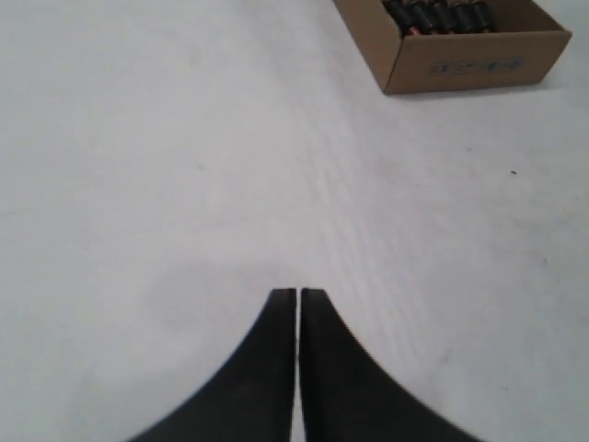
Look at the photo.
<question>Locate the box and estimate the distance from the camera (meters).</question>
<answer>(469,67), 0.360 m</answer>
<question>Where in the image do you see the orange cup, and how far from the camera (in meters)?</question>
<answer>No orange cup in this image.</answer>
